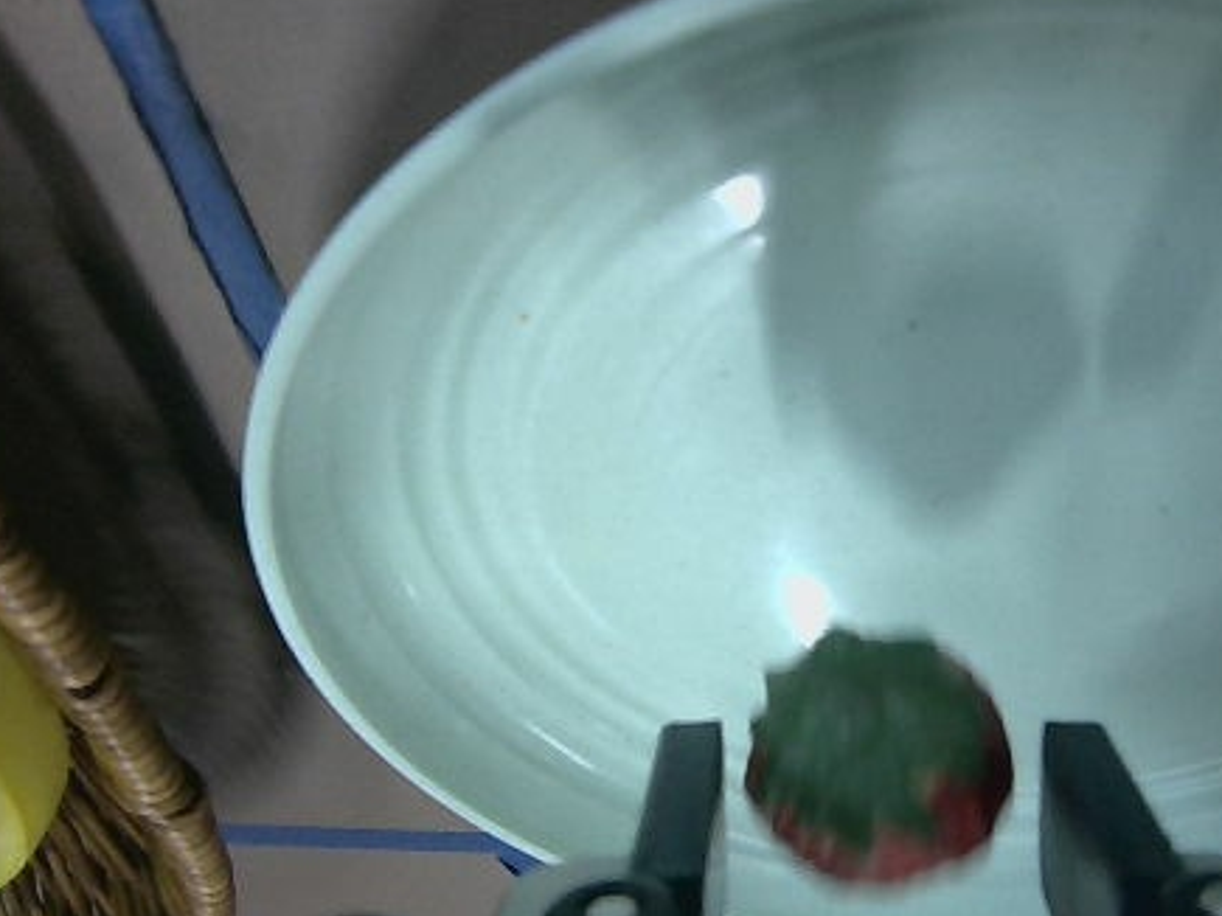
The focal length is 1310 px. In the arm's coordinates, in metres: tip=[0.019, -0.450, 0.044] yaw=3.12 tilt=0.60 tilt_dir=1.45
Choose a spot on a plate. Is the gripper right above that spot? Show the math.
Plate: pixel (1023, 288)
Where the gripper would land: (886, 788)
Error right in the picture ≈ 0.014 m
Error up in the picture ≈ 0.045 m
Picture right, in the arm's axes = (cos(yaw), sin(yaw)) = (cos(3.12), sin(3.12)) = (-1.000, 0.022)
Picture up, in the arm's axes = (-sin(yaw), cos(yaw)) = (-0.022, -1.000)
Move = error right × picture right + error up × picture up = 0.014 × (-1.000, 0.022) + 0.045 × (-0.022, -1.000) = (-0.015, -0.045) m
New position = tip + move = (0.019, -0.450) + (-0.015, -0.045) = (0.004, -0.495) m
Length of the move = √((-0.015)² + (-0.045)²) = 0.047 m
Lined up (within 0.02 m)? 0.047 ≥ 0.02, so no
